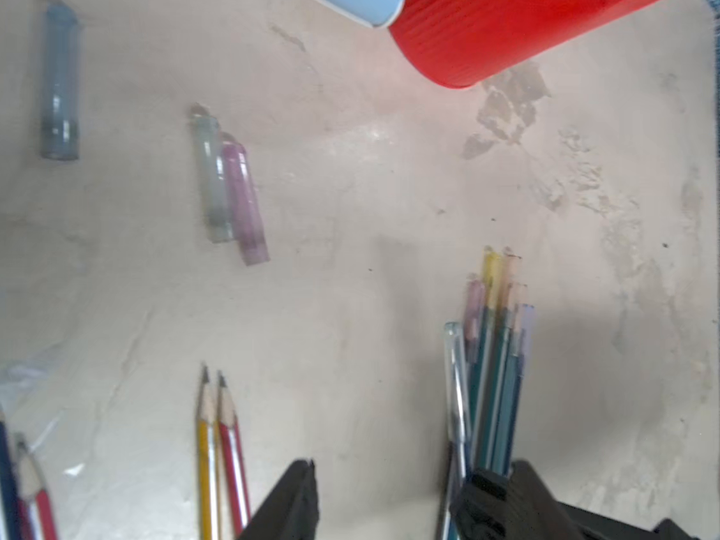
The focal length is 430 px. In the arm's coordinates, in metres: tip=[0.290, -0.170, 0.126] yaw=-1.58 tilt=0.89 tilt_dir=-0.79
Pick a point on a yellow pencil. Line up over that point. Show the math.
Yellow pencil: pixel (207, 420)
Spot straight below the gripper: (247, 398)
Gap right in the image ≈ -0.015 m
Gap up in the image ≈ -0.006 m
Image right, in the arm's axes = (cos(yaw), sin(yaw)) = (cos(-1.58), sin(-1.58)) = (-0.009, -1.000)
Image up, in the arm's axes = (-sin(yaw), cos(yaw)) = (1.000, -0.009)
Move = gap right × image right + gap up × image up = -0.015 × (-0.009, -1.000) + (-0.006) × (1.000, -0.009) = (-0.006, 0.015) m
Target = tip + move = (0.290, -0.170) + (-0.006, 0.015) = (0.284, -0.155) m
Distance to move = √((-0.006)² + 0.015²) = 0.016 m
Lined up to begin with (within 0.02 m)? 0.016 < 0.02, so yes
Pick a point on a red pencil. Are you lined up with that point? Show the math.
Red pencil: pixel (33, 495)
Spot straight below the gripper: (247, 398)
Gap right in the image ≈ -0.064 m
Gap up in the image ≈ -0.019 m
Image right, in the arm's axes = (cos(yaw), sin(yaw)) = (cos(-1.58), sin(-1.58)) = (-0.009, -1.000)
Image up, in the arm's axes = (-sin(yaw), cos(yaw)) = (1.000, -0.009)
Move = gap right × image right + gap up × image up = -0.064 × (-0.009, -1.000) + (-0.019) × (1.000, -0.009) = (-0.018, 0.064) m
Target = tip + move = (0.290, -0.170) + (-0.018, 0.064) = (0.272, -0.106) m
Distance to move = √((-0.018)² + 0.064²) = 0.066 m
Lined up (within 0.02 m)? 0.066 ≥ 0.02, so no
